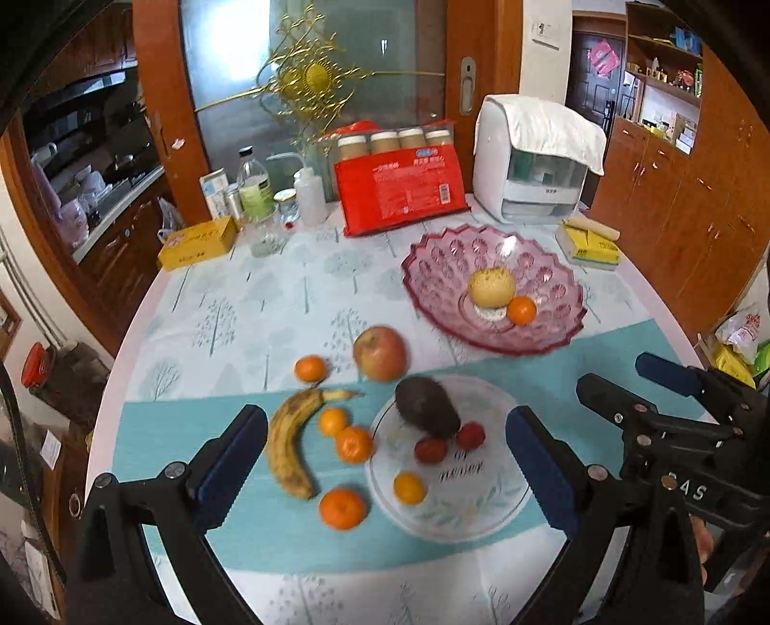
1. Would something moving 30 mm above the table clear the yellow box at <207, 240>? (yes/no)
No
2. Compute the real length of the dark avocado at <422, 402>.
Around 76 mm
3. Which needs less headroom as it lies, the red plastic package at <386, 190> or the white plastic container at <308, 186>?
The white plastic container
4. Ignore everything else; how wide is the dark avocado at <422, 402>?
Around 52 mm
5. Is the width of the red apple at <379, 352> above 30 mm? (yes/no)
Yes
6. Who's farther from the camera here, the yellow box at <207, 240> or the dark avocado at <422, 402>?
The yellow box
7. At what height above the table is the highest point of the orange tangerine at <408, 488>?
Around 28 mm
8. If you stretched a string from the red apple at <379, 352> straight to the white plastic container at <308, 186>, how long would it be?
Around 421 mm
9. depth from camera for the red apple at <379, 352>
Around 337 mm
